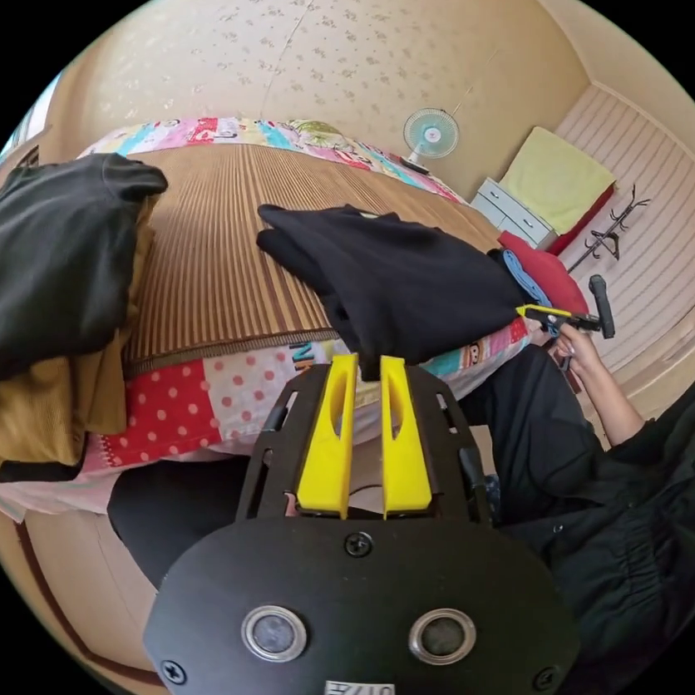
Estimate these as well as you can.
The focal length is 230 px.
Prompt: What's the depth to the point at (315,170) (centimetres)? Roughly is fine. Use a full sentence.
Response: The point at (315,170) lies at roughly 64 cm from the camera.

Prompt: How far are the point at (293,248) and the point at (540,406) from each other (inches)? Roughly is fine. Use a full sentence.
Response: The actual distance between the point at (293,248) and the point at (540,406) is close to 21 in.

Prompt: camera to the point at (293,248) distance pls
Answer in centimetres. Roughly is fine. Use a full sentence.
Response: Measured from the camera, the point at (293,248) is 30 cm away.

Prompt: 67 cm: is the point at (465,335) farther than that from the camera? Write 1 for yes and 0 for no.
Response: 0

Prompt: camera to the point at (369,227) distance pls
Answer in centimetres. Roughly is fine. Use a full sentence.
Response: Measured from the camera, the point at (369,227) is 37 cm away.

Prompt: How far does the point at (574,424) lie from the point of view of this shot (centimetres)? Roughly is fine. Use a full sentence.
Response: The depth of the point at (574,424) is 30 cm.

